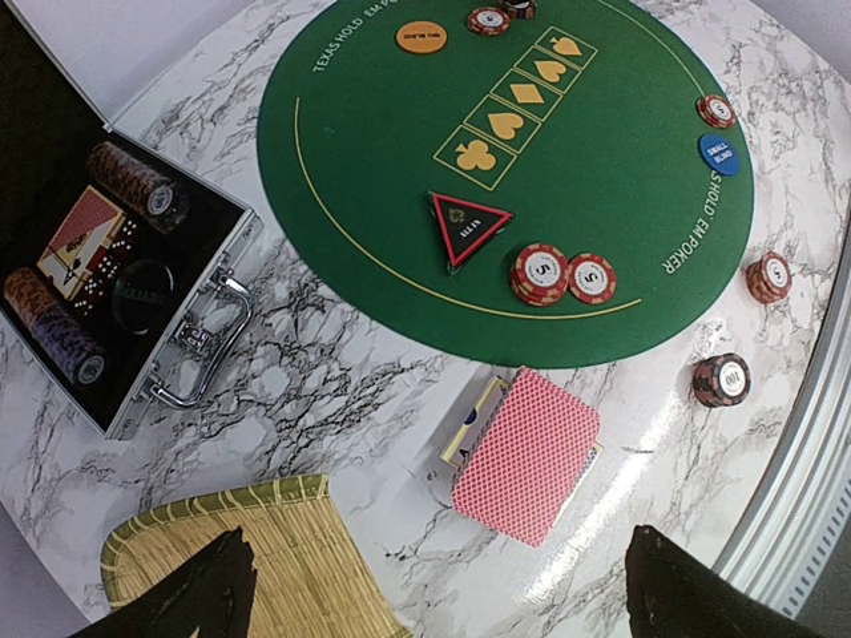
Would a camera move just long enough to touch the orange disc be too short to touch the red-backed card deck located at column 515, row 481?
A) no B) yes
A

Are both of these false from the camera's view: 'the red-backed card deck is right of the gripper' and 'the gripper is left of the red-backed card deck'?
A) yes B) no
B

